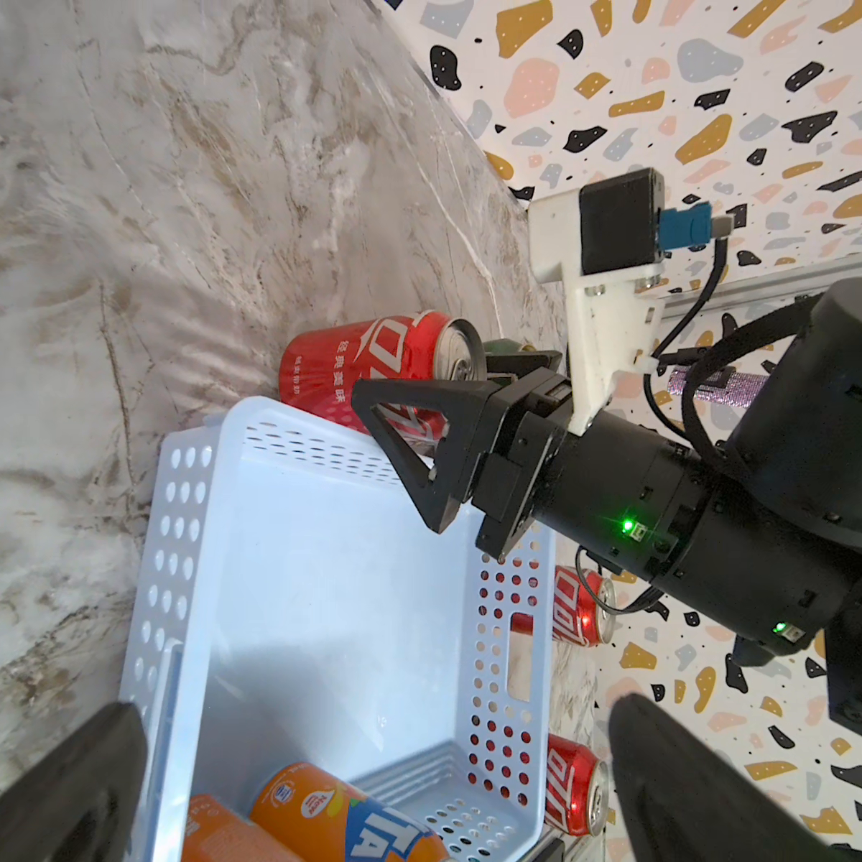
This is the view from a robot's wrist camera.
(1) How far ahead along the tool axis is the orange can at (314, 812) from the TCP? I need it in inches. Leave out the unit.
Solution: 3.2
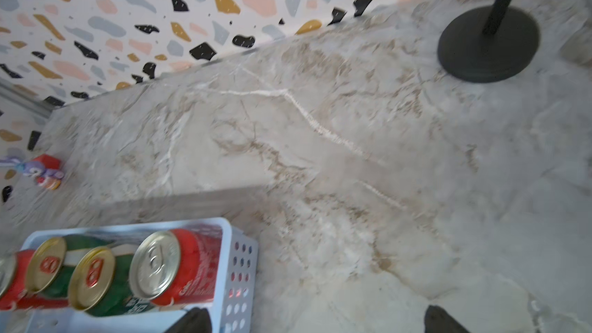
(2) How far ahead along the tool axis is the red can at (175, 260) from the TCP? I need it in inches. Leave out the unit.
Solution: 3.5
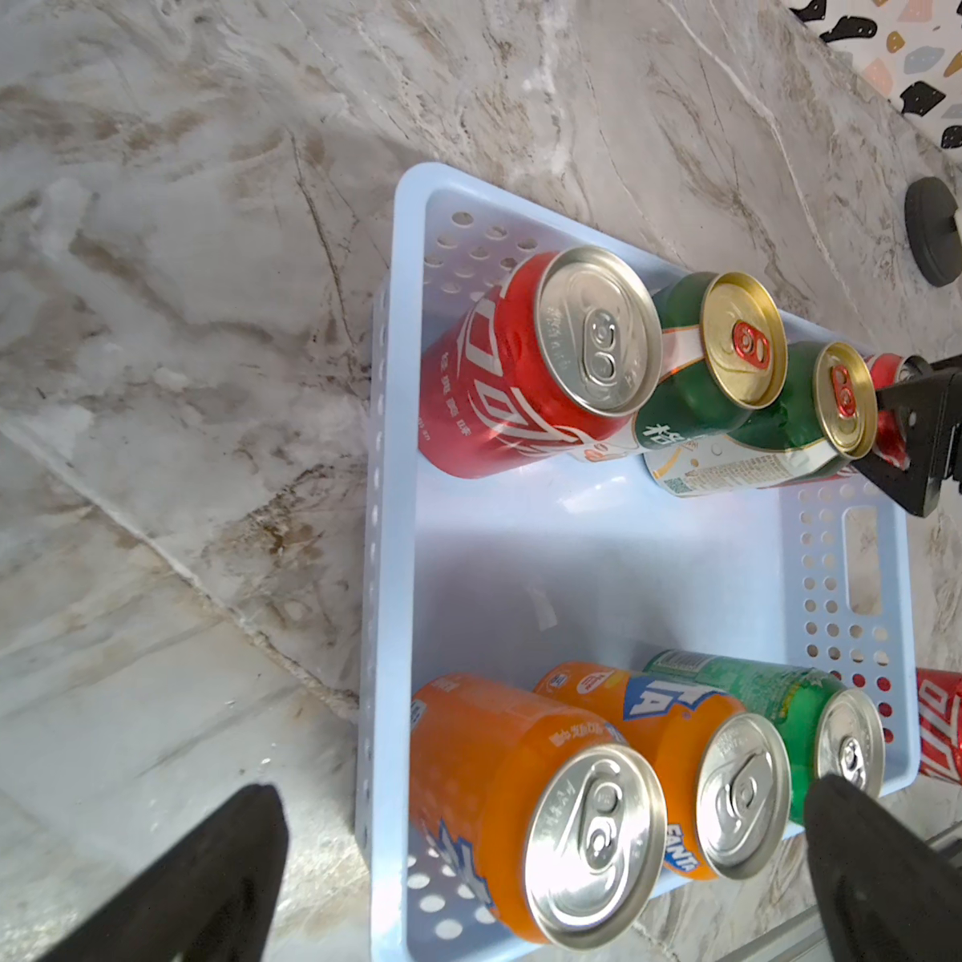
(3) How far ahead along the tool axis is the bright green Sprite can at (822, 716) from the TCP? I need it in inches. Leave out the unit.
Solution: 4.1
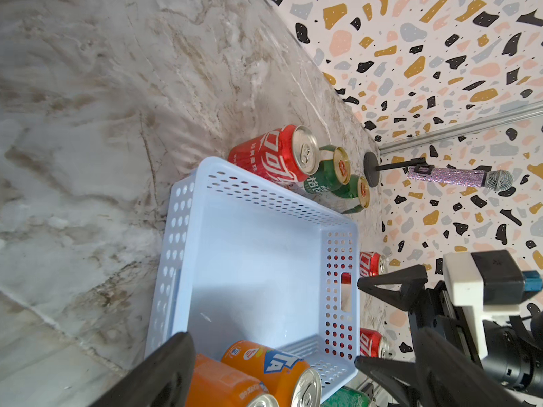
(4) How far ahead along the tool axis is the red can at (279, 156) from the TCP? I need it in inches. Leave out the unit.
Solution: 7.3
